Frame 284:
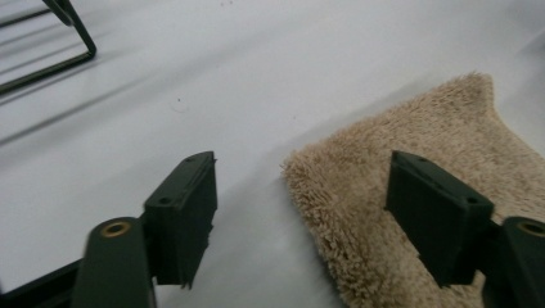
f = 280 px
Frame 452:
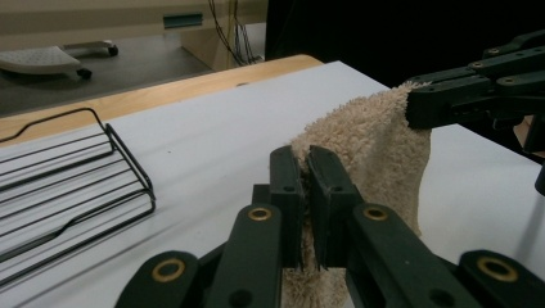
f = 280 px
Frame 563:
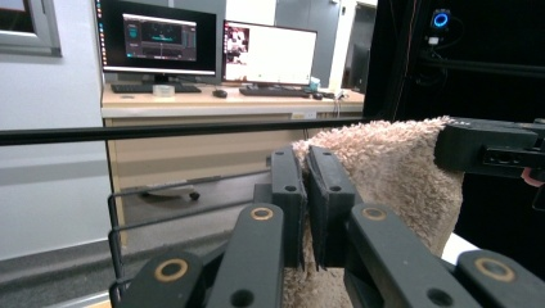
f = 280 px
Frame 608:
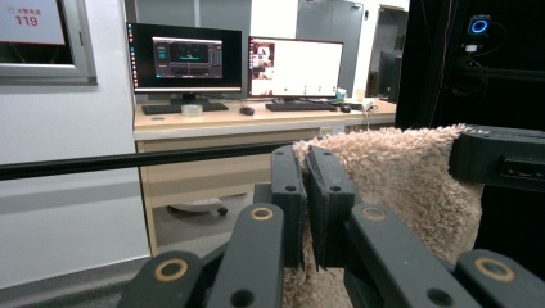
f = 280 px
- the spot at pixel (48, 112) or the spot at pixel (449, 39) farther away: spot at pixel (449, 39)
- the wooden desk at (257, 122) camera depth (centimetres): 139
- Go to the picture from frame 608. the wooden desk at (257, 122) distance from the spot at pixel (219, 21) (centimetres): 81
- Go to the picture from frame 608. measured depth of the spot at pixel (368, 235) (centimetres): 6
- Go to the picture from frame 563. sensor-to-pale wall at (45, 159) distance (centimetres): 110
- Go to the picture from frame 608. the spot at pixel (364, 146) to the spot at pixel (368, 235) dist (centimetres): 8
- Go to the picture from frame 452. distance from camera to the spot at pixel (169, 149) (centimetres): 35
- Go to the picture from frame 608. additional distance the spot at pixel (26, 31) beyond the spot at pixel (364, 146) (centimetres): 77
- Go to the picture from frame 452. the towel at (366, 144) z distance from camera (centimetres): 13
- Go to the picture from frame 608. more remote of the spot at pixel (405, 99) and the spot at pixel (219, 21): spot at pixel (219, 21)
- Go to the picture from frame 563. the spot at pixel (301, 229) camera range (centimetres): 8
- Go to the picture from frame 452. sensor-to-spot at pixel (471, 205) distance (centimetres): 35
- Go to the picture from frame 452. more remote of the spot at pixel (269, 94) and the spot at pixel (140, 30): spot at pixel (140, 30)
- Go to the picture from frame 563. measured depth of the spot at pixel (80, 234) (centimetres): 126
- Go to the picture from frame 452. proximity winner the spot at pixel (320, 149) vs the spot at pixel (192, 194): spot at pixel (320, 149)
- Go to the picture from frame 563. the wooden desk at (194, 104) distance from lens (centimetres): 131
